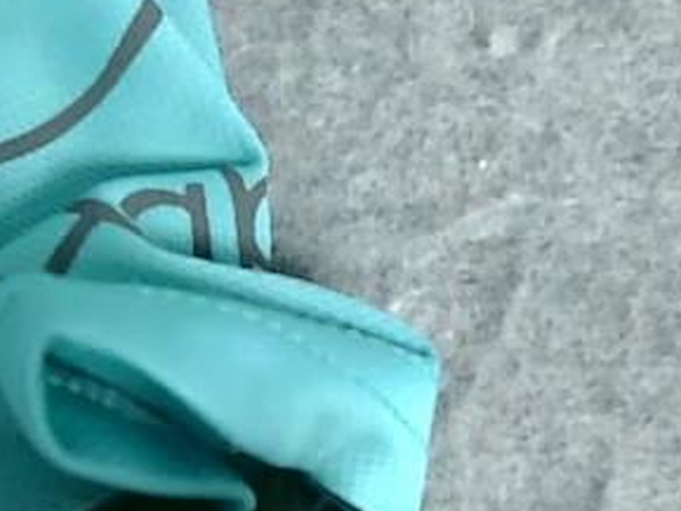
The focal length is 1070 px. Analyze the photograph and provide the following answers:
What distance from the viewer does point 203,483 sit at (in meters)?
0.121

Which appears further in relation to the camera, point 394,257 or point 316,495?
point 394,257

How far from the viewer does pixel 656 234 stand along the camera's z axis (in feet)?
0.488

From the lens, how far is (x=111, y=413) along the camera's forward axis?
0.122 metres

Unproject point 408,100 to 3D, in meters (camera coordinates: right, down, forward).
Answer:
(0.010, -0.022, 0.152)

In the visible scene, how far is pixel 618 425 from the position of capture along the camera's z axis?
0.475ft

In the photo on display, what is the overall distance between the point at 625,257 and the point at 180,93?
0.210ft

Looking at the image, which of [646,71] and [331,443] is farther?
[646,71]

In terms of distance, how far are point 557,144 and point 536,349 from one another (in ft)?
0.094

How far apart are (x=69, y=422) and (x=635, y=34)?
0.094 metres

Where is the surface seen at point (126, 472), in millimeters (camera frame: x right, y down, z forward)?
(-24, 24, 119)

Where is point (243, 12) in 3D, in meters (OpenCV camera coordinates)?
(-0.014, -0.035, 0.154)

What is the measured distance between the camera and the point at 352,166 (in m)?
0.151

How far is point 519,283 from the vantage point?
5.82 inches

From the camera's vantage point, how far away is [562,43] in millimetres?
153

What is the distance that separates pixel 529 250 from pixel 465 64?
28mm

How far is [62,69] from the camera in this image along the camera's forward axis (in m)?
0.133

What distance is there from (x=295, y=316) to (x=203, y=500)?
0.089 feet

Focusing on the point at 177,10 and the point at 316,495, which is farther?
the point at 177,10

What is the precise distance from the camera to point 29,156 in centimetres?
13.1
